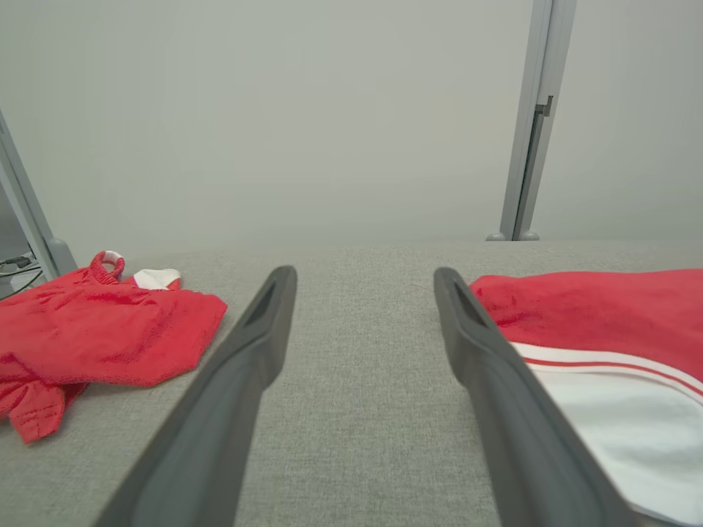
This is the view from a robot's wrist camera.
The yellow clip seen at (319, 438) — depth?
I can't see the yellow clip here.
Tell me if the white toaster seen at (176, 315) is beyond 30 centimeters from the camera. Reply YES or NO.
I can't spot any white toaster.
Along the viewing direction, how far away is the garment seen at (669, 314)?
20.7 centimeters
